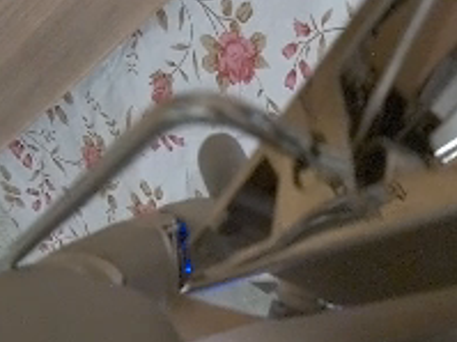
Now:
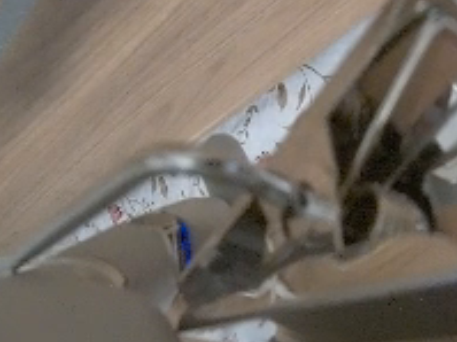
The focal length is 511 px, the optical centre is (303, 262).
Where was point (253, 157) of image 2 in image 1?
[148, 76]
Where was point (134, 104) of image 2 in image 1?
[40, 60]
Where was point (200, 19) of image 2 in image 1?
out of view
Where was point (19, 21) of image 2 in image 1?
out of view
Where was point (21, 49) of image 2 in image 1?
out of view
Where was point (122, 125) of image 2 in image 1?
[30, 77]
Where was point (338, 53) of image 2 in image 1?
out of view
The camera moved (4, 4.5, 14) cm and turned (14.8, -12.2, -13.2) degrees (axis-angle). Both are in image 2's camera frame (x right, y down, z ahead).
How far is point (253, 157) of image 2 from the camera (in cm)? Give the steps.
In image 1: (148, 76)
Lens distortion: small, but non-square pixels can throw off triangulation
Depth ≈ 59.2 cm
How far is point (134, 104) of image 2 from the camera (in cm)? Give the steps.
In image 1: (40, 60)
Lens distortion: small, but non-square pixels can throw off triangulation
Depth ≈ 47.9 cm
